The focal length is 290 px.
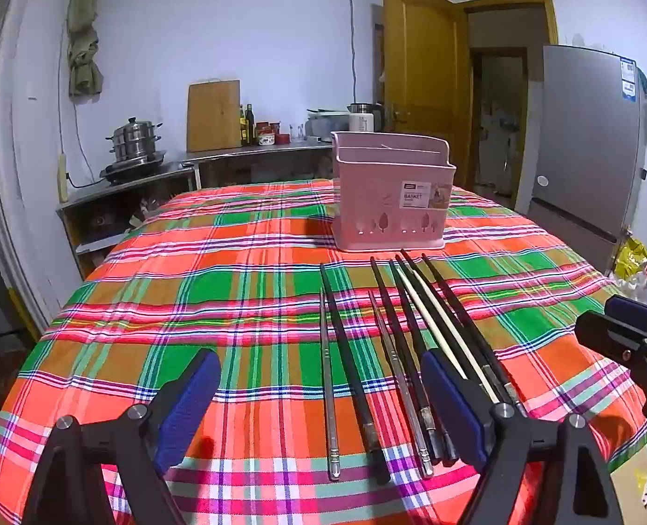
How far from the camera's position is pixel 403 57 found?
143.1 cm

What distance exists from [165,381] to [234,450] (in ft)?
0.253

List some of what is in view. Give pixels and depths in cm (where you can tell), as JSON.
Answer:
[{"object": "wooden door", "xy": [422, 73], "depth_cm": 152.6}, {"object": "pink utensil basket", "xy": [391, 194], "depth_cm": 32.3}, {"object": "steel counter", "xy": [176, 171], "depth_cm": 112.8}, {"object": "grey fridge", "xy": [590, 144]}, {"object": "plaid tablecloth", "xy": [231, 300], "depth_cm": 26.3}]

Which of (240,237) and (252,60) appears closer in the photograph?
(240,237)

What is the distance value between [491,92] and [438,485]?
417.4 centimetres

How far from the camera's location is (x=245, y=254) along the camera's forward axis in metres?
0.332

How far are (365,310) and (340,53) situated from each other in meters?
2.011

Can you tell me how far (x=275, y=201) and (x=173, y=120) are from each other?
1431mm

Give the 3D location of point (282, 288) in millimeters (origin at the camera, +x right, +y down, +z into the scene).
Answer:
(-40, 26, 282)

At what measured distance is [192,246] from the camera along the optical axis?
35.6cm

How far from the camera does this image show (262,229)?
15.68 inches

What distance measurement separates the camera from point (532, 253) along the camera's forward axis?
1.103 feet

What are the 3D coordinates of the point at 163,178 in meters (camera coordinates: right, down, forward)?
(-0.727, -0.387, 1.119)

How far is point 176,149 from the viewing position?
1486 mm

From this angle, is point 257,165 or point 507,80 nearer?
point 257,165

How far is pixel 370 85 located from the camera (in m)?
1.787

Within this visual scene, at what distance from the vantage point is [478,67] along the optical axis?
253.5 cm

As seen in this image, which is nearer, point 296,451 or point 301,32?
point 296,451
